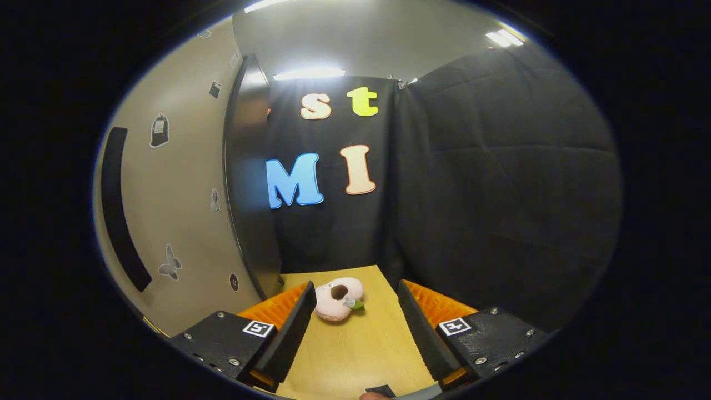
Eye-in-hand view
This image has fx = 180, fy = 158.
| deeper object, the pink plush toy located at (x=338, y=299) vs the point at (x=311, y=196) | The point at (x=311, y=196). |
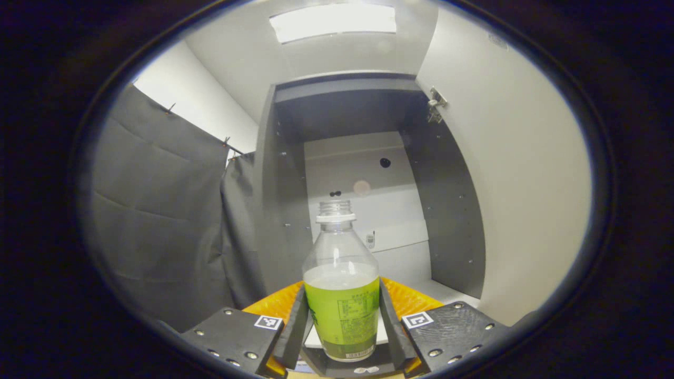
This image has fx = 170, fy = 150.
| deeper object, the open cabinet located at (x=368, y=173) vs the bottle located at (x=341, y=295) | The open cabinet. |
